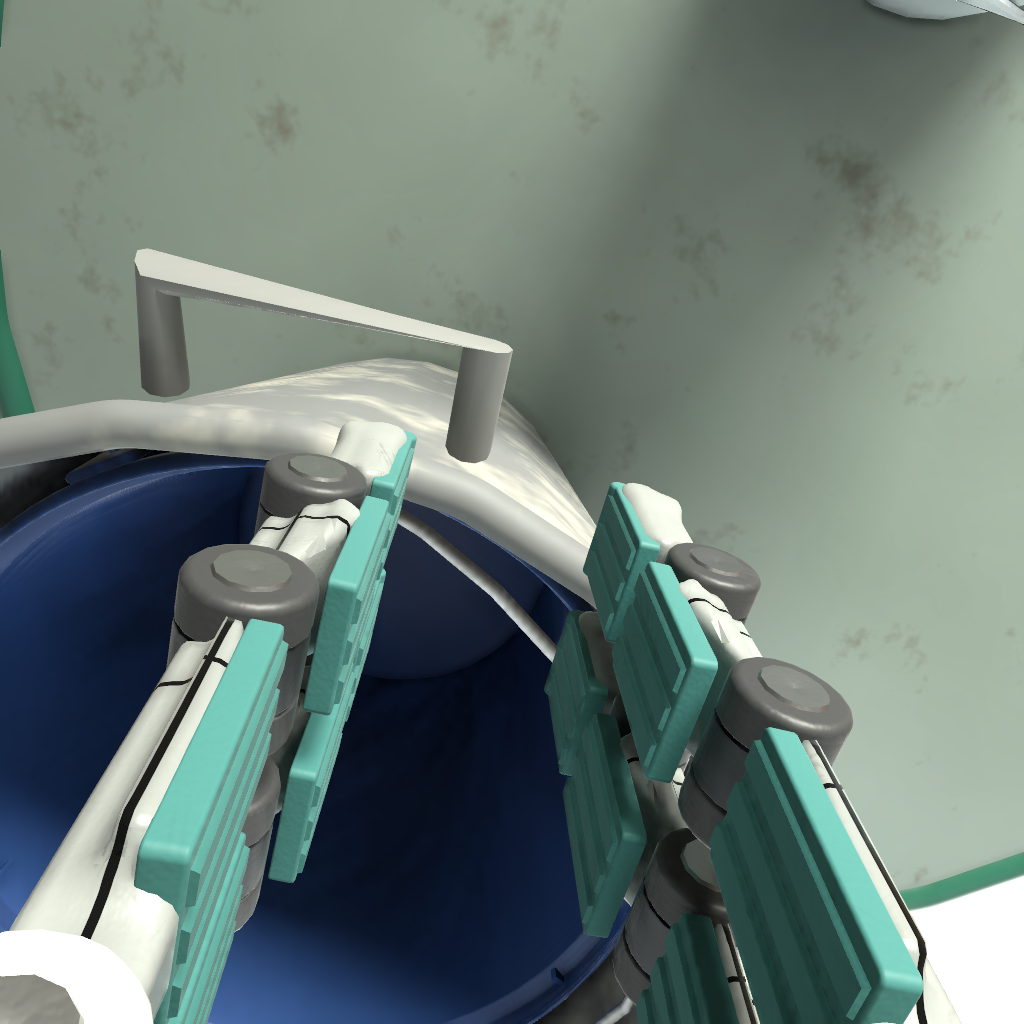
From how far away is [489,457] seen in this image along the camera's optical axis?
0.288 metres

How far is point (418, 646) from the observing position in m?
0.583

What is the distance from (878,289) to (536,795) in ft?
1.152

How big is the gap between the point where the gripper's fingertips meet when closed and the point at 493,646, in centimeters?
44.0

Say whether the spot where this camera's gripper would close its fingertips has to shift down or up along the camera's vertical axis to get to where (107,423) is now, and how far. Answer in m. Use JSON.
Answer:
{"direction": "up", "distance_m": 0.039}

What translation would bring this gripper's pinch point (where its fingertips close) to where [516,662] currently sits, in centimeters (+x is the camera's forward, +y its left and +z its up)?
(40.1, -0.8, -7.8)

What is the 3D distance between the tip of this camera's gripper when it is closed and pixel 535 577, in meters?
0.416

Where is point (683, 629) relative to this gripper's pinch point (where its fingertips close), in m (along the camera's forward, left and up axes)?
(-0.037, -0.027, 0.003)

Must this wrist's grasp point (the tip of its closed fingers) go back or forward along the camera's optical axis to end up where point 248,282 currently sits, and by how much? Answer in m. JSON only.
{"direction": "forward", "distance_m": 0.052}

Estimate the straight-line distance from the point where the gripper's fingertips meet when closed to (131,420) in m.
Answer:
0.107

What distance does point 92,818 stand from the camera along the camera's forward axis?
0.212 feet

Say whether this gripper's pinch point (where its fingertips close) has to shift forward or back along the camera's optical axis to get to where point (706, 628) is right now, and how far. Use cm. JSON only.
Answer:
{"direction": "back", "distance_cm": 3.3}

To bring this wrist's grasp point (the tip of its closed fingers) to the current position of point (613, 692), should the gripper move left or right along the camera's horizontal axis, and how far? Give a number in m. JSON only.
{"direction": "right", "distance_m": 0.022}

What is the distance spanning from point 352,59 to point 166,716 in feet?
1.574

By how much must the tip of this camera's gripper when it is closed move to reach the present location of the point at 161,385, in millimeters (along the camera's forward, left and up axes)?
(68, 83, 50)

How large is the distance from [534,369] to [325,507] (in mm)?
424

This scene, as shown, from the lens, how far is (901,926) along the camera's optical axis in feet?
0.231

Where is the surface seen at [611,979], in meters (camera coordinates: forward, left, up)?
(0.348, -0.041, -0.191)

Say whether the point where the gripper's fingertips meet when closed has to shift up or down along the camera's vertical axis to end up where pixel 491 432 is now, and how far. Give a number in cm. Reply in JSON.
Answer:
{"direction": "up", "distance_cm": 3.9}

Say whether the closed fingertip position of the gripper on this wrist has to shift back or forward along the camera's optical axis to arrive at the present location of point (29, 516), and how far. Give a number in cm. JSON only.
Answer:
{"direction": "forward", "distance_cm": 12.7}
